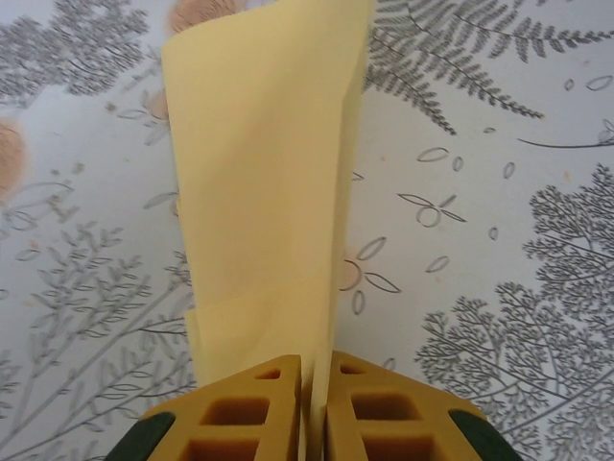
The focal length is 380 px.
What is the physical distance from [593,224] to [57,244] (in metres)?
0.172

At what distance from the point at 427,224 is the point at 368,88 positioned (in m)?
0.052

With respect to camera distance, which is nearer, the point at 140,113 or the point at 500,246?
the point at 500,246

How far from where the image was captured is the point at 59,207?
134 millimetres

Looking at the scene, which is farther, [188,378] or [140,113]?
[140,113]

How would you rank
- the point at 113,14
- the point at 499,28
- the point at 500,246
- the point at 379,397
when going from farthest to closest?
the point at 113,14 → the point at 499,28 → the point at 500,246 → the point at 379,397

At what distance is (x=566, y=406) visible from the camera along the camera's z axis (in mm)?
98

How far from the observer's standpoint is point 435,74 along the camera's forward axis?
13.0 centimetres

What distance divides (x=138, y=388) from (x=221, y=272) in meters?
0.042

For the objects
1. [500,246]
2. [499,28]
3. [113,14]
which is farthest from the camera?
[113,14]

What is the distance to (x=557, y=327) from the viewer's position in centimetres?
10.4

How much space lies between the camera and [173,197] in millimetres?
129

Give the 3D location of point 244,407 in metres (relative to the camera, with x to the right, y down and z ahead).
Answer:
(-0.011, 0.034, 0.072)

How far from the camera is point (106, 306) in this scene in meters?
0.121

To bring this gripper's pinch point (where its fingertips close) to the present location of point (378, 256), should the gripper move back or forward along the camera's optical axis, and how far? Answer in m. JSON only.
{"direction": "forward", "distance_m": 0.022}

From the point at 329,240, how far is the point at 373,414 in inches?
2.19

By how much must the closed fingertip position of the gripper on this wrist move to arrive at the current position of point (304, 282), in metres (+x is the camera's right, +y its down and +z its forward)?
(-0.001, -0.019, 0.021)

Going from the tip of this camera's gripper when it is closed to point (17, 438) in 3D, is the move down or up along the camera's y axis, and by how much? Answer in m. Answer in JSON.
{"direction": "down", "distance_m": 0.028}

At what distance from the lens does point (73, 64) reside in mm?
152

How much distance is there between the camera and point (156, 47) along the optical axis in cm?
14.9

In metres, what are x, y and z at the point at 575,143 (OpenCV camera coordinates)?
(0.086, -0.027, 0.118)

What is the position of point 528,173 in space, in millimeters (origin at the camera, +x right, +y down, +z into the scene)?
(70, -18, 117)

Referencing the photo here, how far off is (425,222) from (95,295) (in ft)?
0.356

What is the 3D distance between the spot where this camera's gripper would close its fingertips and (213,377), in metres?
0.034

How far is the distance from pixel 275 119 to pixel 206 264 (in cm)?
5.4

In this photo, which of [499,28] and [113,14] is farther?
[113,14]

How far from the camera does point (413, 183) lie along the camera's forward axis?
0.394ft
